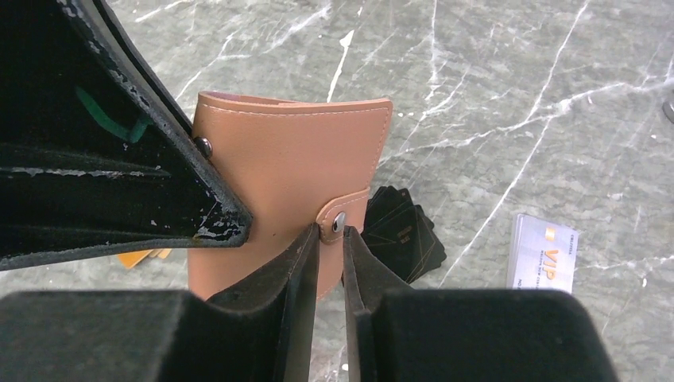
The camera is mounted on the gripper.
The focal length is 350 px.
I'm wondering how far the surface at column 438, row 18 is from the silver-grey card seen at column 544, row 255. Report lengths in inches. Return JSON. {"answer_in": 10.1}
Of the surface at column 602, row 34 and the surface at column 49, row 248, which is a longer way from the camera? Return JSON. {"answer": "surface at column 602, row 34"}
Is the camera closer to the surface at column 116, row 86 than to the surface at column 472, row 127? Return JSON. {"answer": true}
